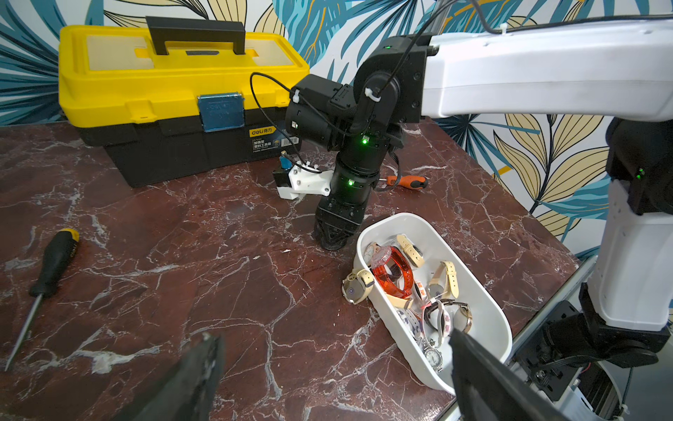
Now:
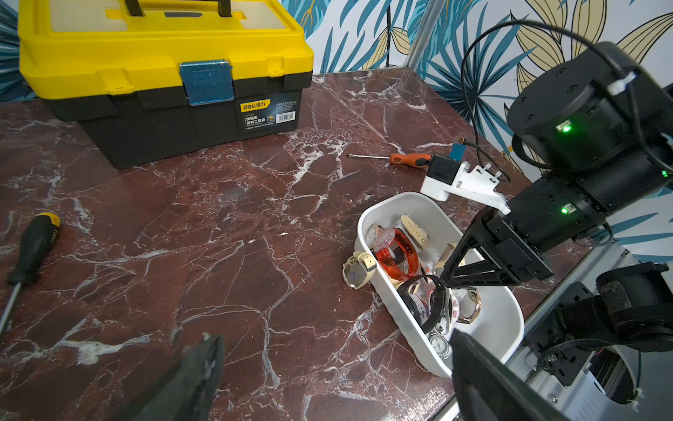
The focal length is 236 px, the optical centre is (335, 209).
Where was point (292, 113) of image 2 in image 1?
[296, 137]
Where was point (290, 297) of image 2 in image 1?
[292, 311]
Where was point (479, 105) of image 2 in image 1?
[470, 131]
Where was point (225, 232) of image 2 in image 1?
[232, 249]
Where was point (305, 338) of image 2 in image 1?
[306, 351]
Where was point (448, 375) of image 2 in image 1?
[443, 387]
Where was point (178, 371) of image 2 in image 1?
on the gripper
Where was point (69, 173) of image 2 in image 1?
[88, 191]
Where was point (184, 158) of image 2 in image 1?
[195, 178]
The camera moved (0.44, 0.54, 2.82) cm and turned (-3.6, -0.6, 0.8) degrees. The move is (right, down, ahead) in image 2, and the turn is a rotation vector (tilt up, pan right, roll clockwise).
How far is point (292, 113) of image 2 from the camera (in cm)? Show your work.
In image 1: (296, 137)
Lens distortion: small
Without the rotation = (296, 137) rotated by (3.6, 0.6, -0.8) degrees = (297, 121)
Parallax in y = 121 - 113 = 8 px, too small to triangulate
Depth by eye ≈ 47.9 cm
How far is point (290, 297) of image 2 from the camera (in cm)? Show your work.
In image 1: (292, 311)
Lens distortion: small
Without the rotation = (292, 311) rotated by (3.6, 0.6, -0.8) degrees = (297, 294)
Parallax in x = 297 - 290 = 7 px, too small to triangulate
Depth by eye ≈ 33.4 cm
